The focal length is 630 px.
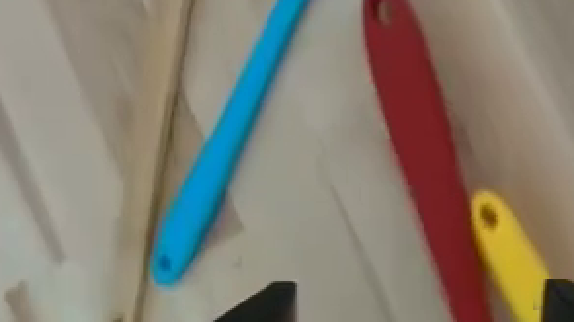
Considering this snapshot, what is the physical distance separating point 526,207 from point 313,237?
8.4 centimetres

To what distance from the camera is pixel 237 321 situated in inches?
3.40

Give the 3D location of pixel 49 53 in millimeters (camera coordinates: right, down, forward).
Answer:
(-107, -49, 306)

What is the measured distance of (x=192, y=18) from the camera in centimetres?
27.5

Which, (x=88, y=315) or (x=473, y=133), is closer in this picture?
(x=473, y=133)

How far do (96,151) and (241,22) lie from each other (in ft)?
0.29

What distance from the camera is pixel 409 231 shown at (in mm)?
236

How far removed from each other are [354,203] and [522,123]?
7.0 cm

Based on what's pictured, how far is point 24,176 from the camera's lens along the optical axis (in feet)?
1.03

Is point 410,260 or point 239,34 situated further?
point 239,34

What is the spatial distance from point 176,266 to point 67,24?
0.401ft

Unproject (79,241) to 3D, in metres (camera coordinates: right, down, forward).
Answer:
(-0.094, 0.037, 0.301)

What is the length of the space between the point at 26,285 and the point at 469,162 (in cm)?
21.7

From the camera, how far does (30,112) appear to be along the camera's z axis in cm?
31.1

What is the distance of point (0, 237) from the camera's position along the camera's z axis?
1.047 ft

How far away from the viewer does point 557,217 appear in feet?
0.70

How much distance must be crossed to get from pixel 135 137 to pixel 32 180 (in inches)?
2.49

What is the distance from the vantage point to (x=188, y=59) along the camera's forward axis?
276 mm

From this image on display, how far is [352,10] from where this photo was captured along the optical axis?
24.6 centimetres

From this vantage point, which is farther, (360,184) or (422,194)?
(360,184)

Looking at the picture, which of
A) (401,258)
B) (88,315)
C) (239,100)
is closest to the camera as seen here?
(401,258)

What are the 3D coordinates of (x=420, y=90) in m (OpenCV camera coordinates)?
(0.048, -0.025, 0.223)

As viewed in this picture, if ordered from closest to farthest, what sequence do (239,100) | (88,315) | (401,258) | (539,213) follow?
(539,213) < (401,258) < (239,100) < (88,315)
